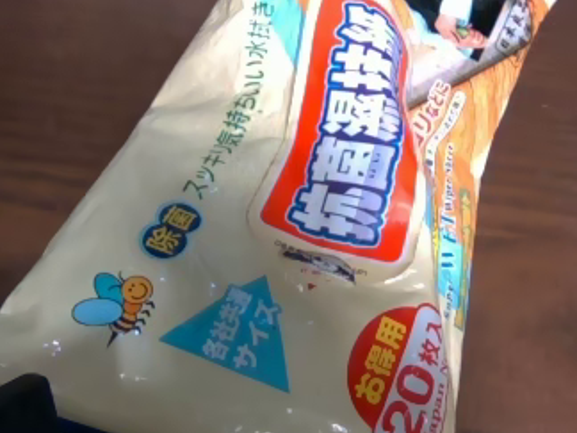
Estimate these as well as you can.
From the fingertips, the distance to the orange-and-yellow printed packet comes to 2 inches.
